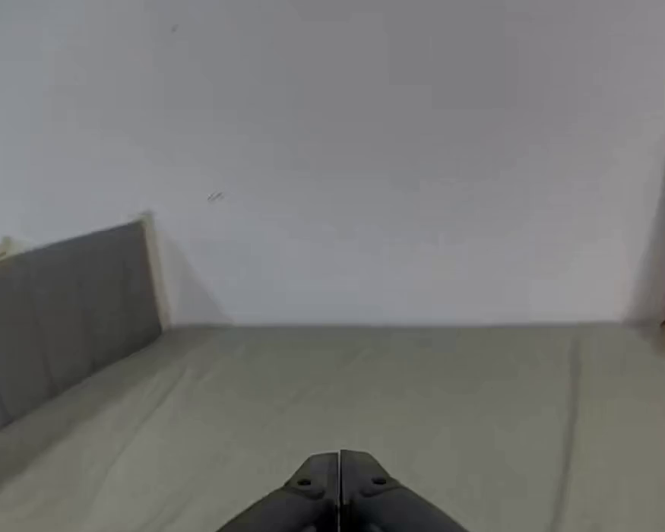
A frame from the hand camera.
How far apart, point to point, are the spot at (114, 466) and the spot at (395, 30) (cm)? 112.3 cm
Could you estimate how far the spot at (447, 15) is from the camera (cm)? 92.6 cm
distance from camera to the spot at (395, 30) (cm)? 97.2 cm
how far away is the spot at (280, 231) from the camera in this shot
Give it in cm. 118.8 cm
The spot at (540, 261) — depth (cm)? 100.5 cm
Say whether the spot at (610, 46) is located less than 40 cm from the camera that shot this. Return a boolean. false
